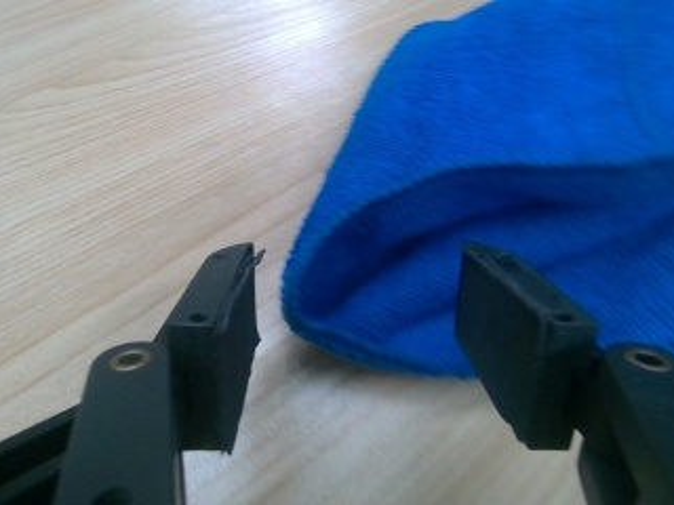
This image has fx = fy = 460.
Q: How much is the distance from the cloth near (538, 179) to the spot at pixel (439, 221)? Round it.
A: About 0.04m, straight-line.
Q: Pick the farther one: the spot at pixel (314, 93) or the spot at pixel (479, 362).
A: That's the spot at pixel (314, 93).
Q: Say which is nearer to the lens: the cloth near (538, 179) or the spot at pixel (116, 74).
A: The cloth near (538, 179) is the nearer one.
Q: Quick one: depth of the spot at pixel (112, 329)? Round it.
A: The spot at pixel (112, 329) sits about 0.13m away.
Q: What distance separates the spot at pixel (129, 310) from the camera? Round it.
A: Close to 0.14m.
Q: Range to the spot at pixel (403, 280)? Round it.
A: About 0.12m from the camera.
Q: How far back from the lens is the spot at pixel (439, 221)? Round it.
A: Looks like 0.13m.
